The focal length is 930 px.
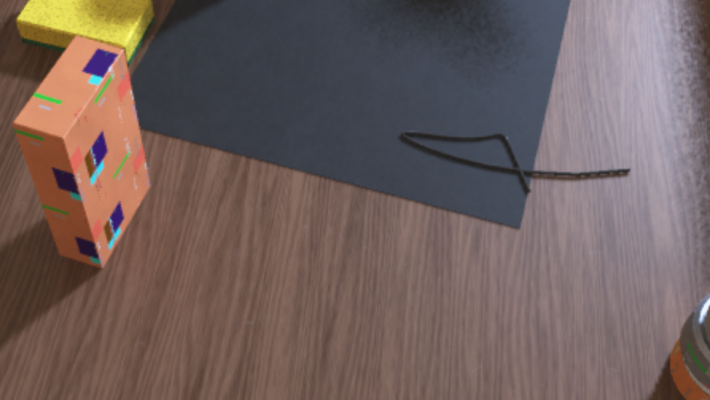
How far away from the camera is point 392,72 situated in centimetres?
92.9

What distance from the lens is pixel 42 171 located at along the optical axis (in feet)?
2.238

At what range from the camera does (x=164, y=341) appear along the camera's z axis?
0.737 m

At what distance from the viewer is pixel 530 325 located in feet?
2.518

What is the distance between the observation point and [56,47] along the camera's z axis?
913 millimetres

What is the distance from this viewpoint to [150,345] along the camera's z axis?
734 millimetres

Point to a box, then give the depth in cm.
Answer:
[85, 150], 67.8 cm

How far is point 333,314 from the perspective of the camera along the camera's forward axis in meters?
0.762

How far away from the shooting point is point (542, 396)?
2.395 feet

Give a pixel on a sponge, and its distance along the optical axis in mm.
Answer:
[85,16], 907 mm
